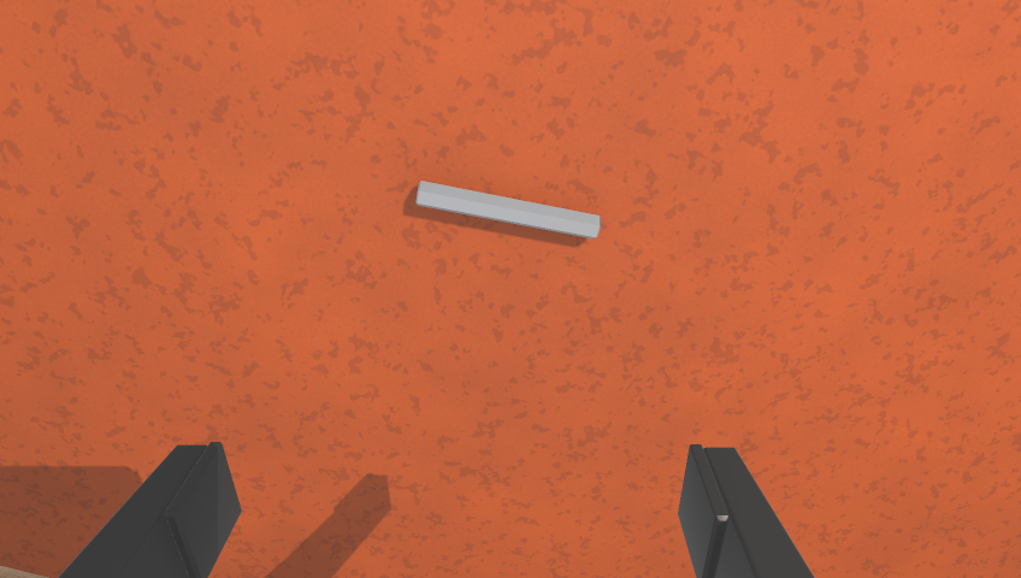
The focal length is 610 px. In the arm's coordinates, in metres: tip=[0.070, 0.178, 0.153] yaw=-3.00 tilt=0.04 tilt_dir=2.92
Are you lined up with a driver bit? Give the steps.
Driver bit: at (507, 210)
Going straight down, the gripper lands at: (471, 248)
Offset right in the image ≈ 0.010 m
Offset up in the image ≈ 0.014 m
Image right, in the arm's axes = (cos(yaw), sin(yaw)) = (cos(-3.00), sin(-3.00)) = (-0.990, -0.141)
Image up, in the arm's axes = (-sin(yaw), cos(yaw)) = (0.141, -0.990)
Move = offset right · image right + offset up · image up = 0.010 · (-0.990, -0.141) + 0.014 · (0.141, -0.990) = (-0.008, -0.015) m
Goal = tip + move = (0.070, 0.178) + (-0.008, -0.015) = (0.062, 0.163) m
Length of the move = √((-0.008)² + (-0.015)²) = 0.017 m
Lined up (within 0.02 m)? 0.017 < 0.02, so yes
